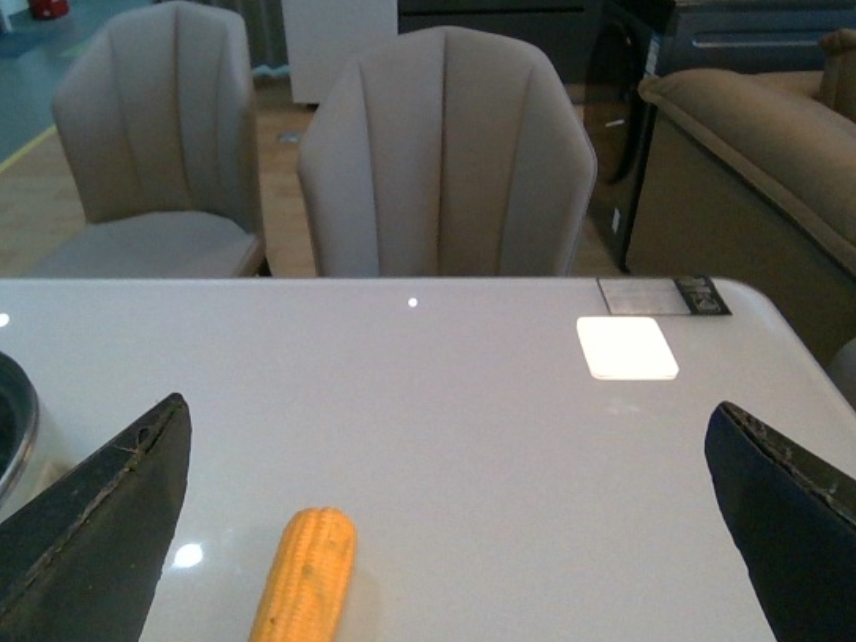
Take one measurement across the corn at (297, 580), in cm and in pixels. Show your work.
Real span ≈ 4.9 cm
Edge pixels: (270, 573), (346, 595)
Span in the image = sqrt((346 - 270)^2 + (595 - 573)^2) = 79 px
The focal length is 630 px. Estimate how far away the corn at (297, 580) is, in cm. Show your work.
Depth = focal length * real span / span in the image = 630 * 4.9 / 79 = 39.1 cm
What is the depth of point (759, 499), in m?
0.087
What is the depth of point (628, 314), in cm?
72.8
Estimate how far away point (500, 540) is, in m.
0.475
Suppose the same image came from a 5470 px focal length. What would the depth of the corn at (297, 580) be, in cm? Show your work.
Depth = focal length * real span / span in the image = 5470 * 4.9 / 79 = 339.3 cm
